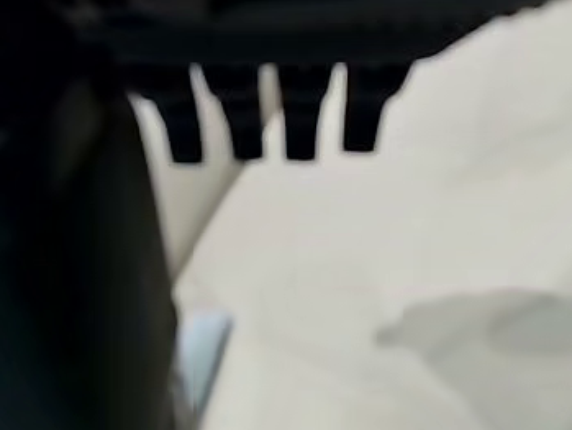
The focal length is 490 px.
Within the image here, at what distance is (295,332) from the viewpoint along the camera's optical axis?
0.331 metres

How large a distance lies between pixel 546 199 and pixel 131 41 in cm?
25.4

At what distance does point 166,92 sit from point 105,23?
4.0cm

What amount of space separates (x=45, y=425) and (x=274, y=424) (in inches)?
9.57

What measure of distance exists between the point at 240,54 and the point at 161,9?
14 mm

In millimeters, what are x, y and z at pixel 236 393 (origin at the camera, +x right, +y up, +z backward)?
(-32, -115, -336)

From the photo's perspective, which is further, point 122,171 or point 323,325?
point 323,325

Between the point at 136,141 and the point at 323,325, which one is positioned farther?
the point at 323,325

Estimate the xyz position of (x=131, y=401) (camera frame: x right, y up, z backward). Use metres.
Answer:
(-0.026, -0.031, -0.087)

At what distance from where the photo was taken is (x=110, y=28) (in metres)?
0.063

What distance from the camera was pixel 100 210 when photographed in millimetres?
74

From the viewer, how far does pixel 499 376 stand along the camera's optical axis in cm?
23.1

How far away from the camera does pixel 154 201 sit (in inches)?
3.50

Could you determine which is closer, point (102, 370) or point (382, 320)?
point (102, 370)

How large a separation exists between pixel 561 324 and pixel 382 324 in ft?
0.308

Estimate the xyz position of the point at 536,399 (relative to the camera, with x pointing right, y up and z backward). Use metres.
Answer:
(0.106, -0.077, -0.215)

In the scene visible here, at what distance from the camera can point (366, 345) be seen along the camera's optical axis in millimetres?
287

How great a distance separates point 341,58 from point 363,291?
247 millimetres

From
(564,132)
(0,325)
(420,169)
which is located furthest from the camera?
(420,169)

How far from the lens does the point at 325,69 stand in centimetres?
9.9

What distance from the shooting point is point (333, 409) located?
0.279m

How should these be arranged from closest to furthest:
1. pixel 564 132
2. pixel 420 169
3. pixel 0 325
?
pixel 0 325 → pixel 564 132 → pixel 420 169

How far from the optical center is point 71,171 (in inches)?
2.67
